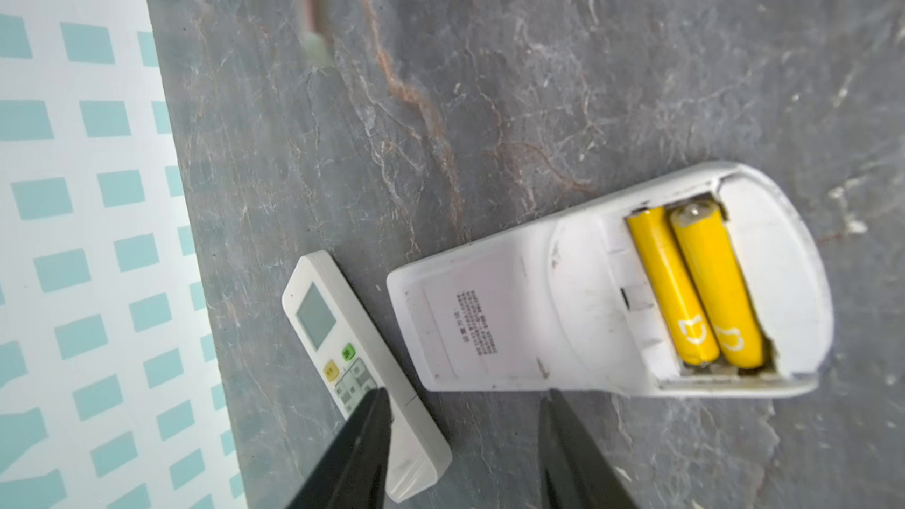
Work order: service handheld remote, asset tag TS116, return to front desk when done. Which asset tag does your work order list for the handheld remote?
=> The work order lists asset tag TS116.
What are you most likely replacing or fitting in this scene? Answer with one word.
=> Batteries
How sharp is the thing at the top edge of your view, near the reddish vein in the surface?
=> Blurry and out of focus
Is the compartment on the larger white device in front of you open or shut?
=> Open, with its cover off
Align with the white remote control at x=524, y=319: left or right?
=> right
